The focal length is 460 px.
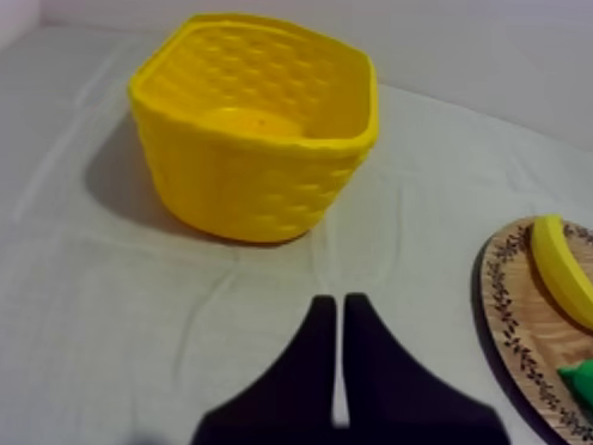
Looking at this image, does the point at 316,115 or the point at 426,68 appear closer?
the point at 316,115

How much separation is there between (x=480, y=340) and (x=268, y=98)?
344 millimetres

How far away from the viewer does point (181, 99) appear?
447 millimetres

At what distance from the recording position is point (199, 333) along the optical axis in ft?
1.046

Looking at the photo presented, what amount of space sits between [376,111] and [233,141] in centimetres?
12.3

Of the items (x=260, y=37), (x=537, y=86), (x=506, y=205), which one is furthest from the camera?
(x=537, y=86)

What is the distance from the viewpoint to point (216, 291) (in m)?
0.351

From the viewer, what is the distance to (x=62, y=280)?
1.062 feet

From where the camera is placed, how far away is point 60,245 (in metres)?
0.349

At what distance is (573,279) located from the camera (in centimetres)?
38.7

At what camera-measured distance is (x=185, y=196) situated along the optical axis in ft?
1.179

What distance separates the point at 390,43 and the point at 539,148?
29.4 centimetres

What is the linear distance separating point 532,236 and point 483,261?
3.28 inches

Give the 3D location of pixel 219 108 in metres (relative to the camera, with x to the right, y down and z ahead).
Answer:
(-0.088, -0.128, 0.508)

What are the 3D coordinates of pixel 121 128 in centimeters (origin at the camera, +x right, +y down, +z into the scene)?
(-19.4, -10.3, 47.7)

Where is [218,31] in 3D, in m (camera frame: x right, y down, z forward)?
(-0.087, -0.204, 0.463)

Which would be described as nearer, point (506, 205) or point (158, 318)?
point (158, 318)

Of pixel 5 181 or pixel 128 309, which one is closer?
pixel 128 309

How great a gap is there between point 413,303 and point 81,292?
269mm

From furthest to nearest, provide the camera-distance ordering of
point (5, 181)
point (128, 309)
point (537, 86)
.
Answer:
1. point (537, 86)
2. point (5, 181)
3. point (128, 309)

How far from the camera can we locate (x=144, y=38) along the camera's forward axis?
2.113 ft

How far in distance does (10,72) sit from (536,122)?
0.820 m

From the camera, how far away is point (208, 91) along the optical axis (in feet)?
1.617
